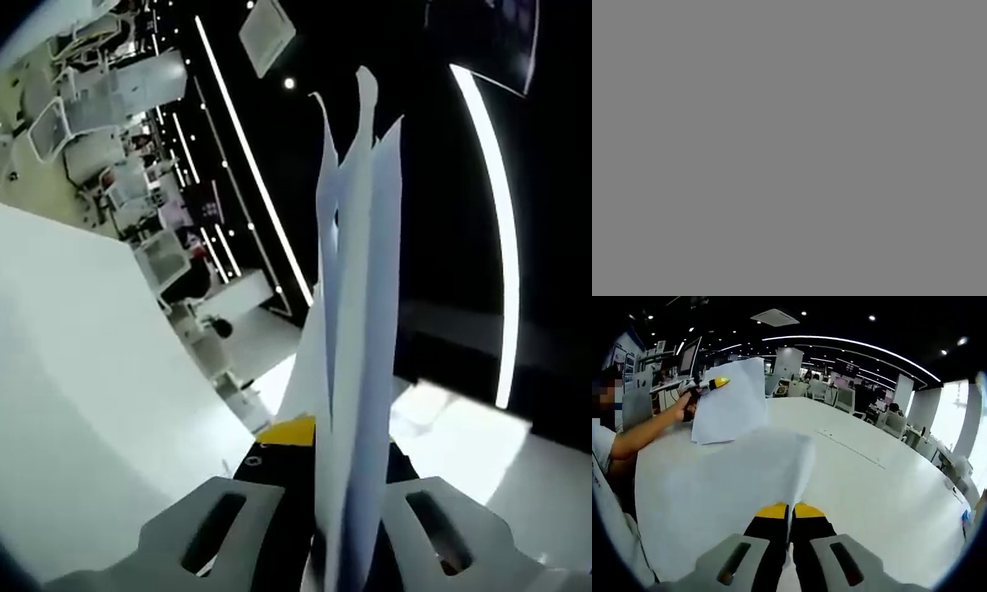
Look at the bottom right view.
Figure out whether the single large sheet at (715,481) or the white table at (869,481) is nearer the camera.
Answer:
single large sheet
How far back from the lens is the spot at (830,488) in m? Roughly is fine. Number only.
Answer:
0.24
Compute the norm of the vector from the white table at (869,481) to the spot at (760,505). Use m. Roughly is fine. Number only.
Answer:
0.27
Say the depth of the spot at (830,396). Use m. Roughly is fine. Number only.
Answer:
3.56
As seen in the photo, which lies farther from the camera: the spot at (894,482) or the spot at (842,392)?
Answer:
spot at (842,392)
What's the 3D distance the single large sheet at (715,481) to the spot at (830,396) in m? Roughly is fine. Number only.
Answer:
3.94
